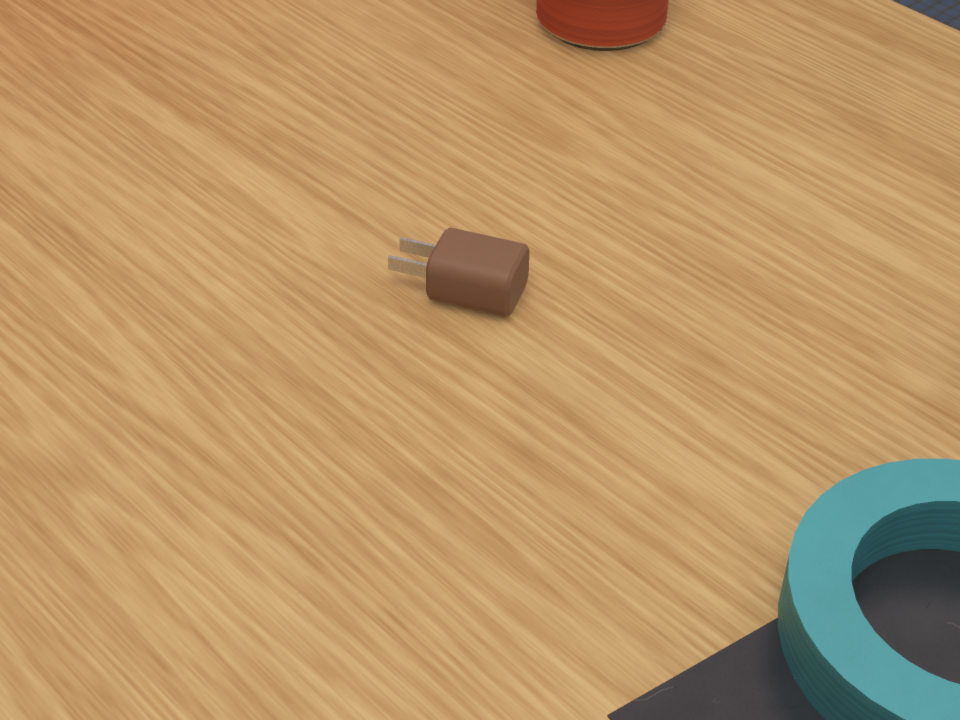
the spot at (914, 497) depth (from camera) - 20.3 inches
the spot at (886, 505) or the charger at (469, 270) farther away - the charger at (469, 270)
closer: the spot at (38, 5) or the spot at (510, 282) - the spot at (510, 282)
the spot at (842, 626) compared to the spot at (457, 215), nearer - the spot at (842, 626)
